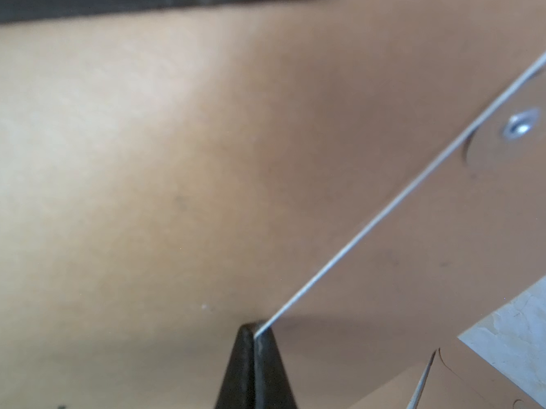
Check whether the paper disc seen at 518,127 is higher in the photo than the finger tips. Yes
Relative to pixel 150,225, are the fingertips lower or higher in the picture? Lower
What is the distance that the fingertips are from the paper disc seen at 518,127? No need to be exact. Approximately 0.09 m
